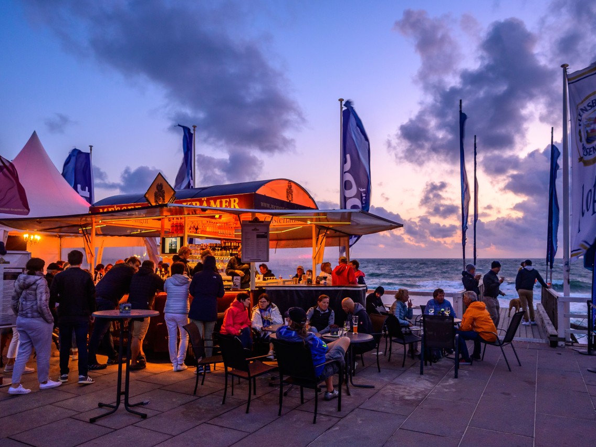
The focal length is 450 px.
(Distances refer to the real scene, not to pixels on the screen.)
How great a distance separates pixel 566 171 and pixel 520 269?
278cm

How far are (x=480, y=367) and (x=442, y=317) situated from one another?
4.10 ft

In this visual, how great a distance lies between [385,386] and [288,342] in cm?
190

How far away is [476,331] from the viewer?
704 centimetres

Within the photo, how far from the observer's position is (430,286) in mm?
43131

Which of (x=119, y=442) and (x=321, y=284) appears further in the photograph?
(x=321, y=284)

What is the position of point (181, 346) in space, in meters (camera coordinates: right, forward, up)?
(-1.72, 6.62, -1.83)

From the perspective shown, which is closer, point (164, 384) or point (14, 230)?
point (164, 384)

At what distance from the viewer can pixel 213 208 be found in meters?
7.67

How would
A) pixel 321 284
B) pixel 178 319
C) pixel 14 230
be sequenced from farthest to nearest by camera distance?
pixel 14 230 > pixel 321 284 > pixel 178 319

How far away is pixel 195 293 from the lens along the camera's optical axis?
6.45 m

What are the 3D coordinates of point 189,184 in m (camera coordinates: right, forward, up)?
(-3.83, 15.74, 1.37)

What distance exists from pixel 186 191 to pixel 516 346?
905cm

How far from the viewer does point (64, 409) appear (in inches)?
187

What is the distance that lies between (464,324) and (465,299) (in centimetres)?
71

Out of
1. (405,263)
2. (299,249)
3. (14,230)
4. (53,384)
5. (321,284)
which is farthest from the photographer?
(405,263)

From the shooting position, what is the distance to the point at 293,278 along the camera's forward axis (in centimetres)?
1248

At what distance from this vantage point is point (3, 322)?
6127 mm

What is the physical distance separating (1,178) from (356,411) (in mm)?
6648

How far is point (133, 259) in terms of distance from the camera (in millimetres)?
7356

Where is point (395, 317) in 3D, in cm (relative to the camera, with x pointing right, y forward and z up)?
(153, 705, -147)

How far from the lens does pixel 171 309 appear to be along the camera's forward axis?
21.7 feet

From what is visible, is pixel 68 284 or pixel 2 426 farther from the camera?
pixel 68 284
